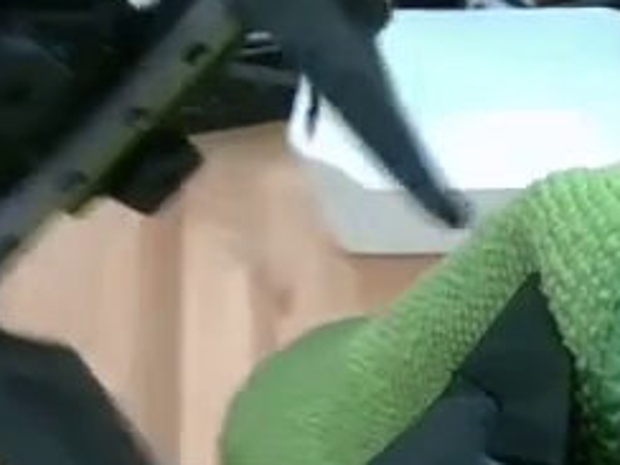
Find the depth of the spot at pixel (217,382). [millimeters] 437 millimeters.
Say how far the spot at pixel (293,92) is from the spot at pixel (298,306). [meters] 0.16 meters.
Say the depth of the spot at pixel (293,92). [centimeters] 55 centimeters.
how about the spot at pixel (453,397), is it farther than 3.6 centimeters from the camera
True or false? True.
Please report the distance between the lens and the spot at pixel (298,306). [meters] 0.46 meters.
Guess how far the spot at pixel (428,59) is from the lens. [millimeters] 510 millimeters.
